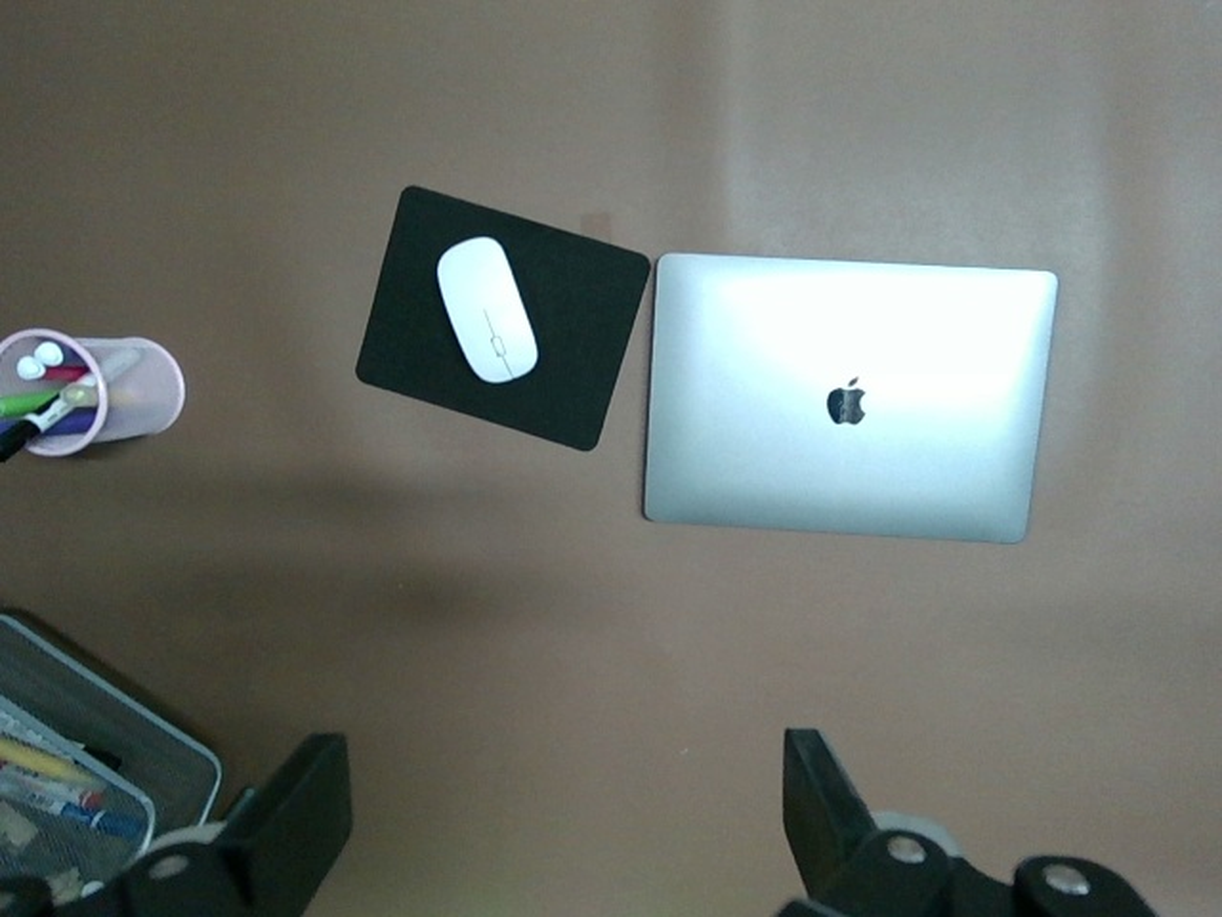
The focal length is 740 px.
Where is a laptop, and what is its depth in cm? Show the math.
Location: (833, 396)
Edges: (649, 385), (1040, 407)
Span in the image = √((1040 - 649)² + (407 - 385)²) = 392 px
Real span ≈ 30.2 cm
Depth = focal length × real span / span in the image = 740 × 30.2 / 392 = 57.0 cm
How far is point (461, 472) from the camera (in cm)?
61.4
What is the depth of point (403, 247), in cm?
59.1
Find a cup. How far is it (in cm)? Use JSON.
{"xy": [142, 396], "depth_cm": 58.3}
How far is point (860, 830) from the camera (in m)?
0.11
